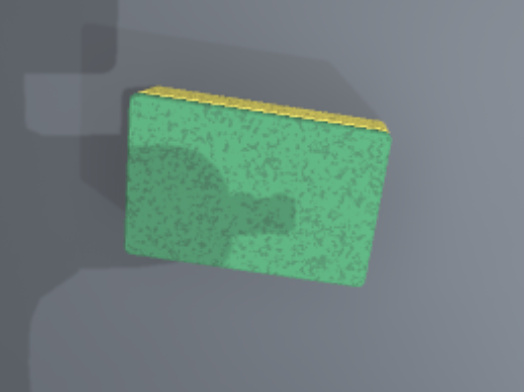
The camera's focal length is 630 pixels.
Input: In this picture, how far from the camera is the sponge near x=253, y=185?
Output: approximately 262 mm
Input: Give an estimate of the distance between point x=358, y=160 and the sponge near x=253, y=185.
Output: approximately 44 mm
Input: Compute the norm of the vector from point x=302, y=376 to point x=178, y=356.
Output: approximately 65 mm
